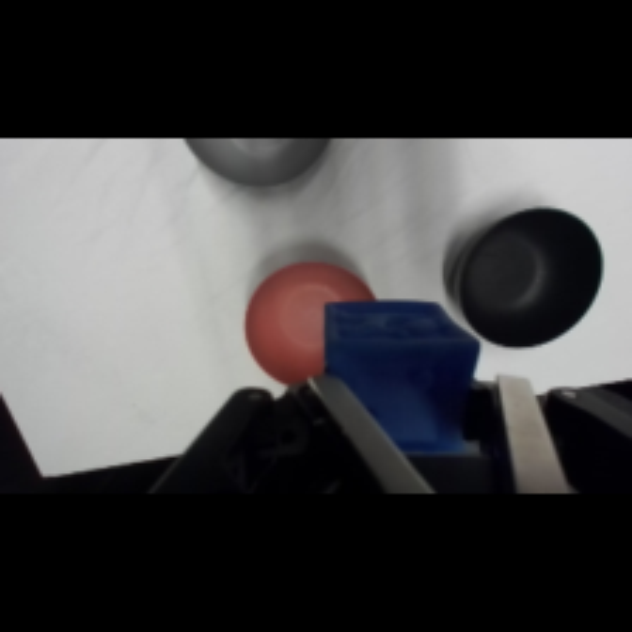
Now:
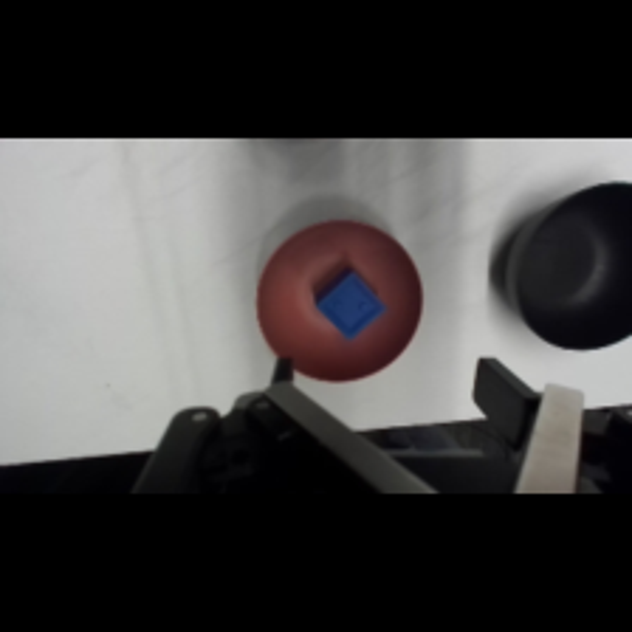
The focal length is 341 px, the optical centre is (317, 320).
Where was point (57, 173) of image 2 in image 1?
[78, 239]
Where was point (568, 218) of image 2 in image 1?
[507, 236]
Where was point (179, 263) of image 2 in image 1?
[181, 302]
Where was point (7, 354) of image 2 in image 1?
[50, 385]
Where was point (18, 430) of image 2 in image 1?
[64, 446]
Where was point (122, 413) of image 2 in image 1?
[147, 426]
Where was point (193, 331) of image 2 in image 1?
[198, 356]
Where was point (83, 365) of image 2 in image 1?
[112, 390]
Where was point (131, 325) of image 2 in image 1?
[147, 355]
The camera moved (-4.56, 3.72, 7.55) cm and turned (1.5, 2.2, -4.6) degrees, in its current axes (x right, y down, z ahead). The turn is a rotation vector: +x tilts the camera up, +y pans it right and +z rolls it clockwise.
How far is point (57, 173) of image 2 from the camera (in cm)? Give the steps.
Match in image 1: (78, 239)
Lens distortion: small
With the camera's turn undone = (78, 239) rotated by (-1.5, -2.2, 4.6) degrees = (67, 226)
Disparity in y = 226 - 173 = 53 px
Pixels from centre = 226 - 320 = -94 px
Depth = (focal length * move down - pixels from centre * move ahead) / disparity = (341 * 3.72 - (-94) * 7.55) / 53 = (1268.52 - (-709.7)) / 53 = 1978.22 / 53 = 37.3 cm
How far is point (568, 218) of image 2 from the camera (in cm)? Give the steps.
Match in image 1: (507, 236)
Lens distortion: small
With the camera's turn undone = (507, 236) rotated by (-1.5, -2.2, 4.6) degrees = (495, 262)
Disparity in x = 495 - 568 = -73 px
Pixels from centre = 495 - 317 = 178 px
Depth = (focal length * move right - pixels from centre * move ahead) / disparity = (341 * (-4.56) - 178 * 7.55) / (-73) = (-1554.96 - 1343.9) / (-73) = -2898.86 / (-73) = 39.7 cm
